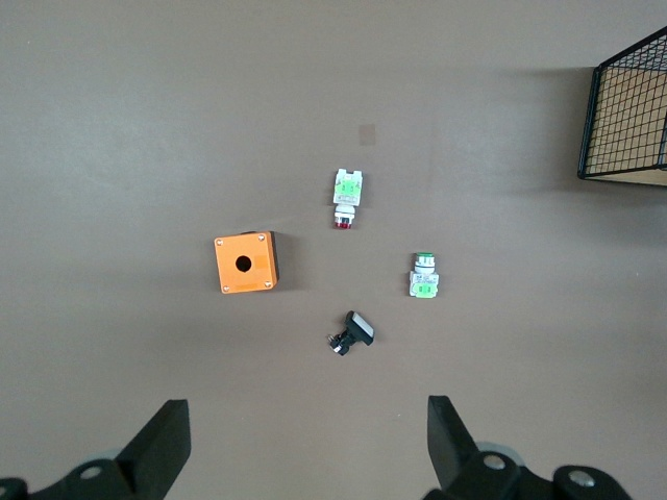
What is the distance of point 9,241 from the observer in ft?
1.987

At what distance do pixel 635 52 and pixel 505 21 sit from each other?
0.178m

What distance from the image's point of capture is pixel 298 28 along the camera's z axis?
56.5 centimetres

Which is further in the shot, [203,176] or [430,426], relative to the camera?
[203,176]

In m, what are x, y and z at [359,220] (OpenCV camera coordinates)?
(0.033, -0.050, 0.597)

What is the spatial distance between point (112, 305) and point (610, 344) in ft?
2.517

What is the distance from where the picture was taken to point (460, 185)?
1.933ft

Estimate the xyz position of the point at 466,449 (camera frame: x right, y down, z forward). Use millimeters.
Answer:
(37, 56, 114)

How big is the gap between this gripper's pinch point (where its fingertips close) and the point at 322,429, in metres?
0.520

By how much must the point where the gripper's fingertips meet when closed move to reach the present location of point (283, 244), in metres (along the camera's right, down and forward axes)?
(-0.068, -0.077, 0.438)

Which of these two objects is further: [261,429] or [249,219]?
[261,429]

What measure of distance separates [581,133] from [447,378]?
41.1 centimetres

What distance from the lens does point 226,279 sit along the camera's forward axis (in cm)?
54.6

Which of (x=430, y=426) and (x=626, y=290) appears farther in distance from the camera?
(x=626, y=290)

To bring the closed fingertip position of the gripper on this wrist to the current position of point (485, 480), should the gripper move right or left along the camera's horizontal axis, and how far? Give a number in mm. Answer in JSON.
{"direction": "right", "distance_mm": 46}

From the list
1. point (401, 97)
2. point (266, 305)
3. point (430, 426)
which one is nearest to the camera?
point (430, 426)

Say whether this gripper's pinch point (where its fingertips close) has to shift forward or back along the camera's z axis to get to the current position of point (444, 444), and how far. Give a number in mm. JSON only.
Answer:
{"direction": "back", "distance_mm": 39}

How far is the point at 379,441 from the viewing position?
63.9 cm

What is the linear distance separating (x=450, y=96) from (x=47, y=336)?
2.330 ft

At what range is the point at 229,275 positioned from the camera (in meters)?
0.545

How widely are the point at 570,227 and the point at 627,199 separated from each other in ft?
0.300

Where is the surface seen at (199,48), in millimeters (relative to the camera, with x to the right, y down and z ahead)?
(-195, -293, 569)

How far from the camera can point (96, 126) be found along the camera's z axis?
23.00 inches

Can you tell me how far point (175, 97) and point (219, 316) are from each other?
327 millimetres

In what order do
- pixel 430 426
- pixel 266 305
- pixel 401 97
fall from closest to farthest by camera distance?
pixel 430 426 → pixel 401 97 → pixel 266 305

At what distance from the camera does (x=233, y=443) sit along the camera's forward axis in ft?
2.106

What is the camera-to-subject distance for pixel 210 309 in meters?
0.615
